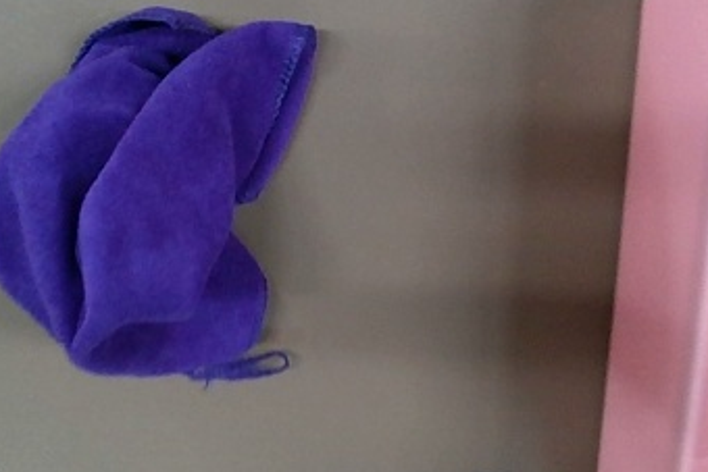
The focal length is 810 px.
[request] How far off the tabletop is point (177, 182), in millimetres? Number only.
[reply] 60
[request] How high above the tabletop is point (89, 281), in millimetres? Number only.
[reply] 82
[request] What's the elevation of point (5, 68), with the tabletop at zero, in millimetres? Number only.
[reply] 0
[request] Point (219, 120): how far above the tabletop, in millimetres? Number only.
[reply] 39
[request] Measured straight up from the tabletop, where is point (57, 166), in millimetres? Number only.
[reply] 64
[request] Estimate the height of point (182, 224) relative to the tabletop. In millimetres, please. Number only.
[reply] 65
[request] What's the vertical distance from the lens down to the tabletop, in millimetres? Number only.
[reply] 359
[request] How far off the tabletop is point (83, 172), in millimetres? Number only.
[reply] 62
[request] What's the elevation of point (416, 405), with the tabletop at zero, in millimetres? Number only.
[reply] 0
